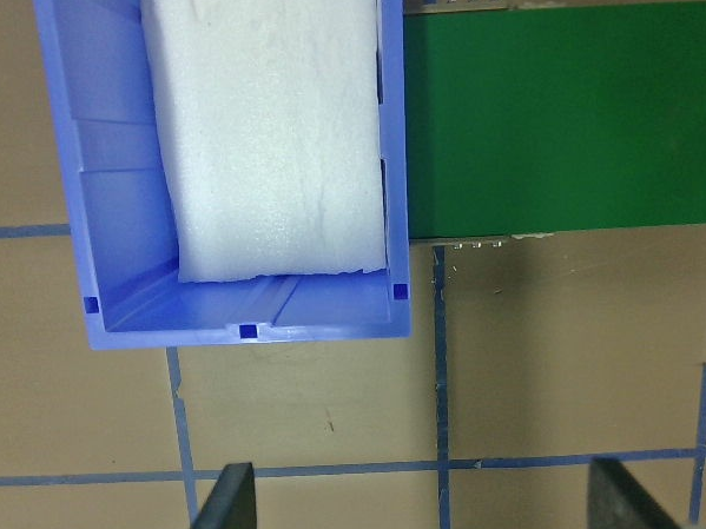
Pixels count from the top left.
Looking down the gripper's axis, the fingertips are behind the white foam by 26.5 cm.
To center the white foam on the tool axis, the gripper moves 9.5 cm to the left and 17.8 cm up.
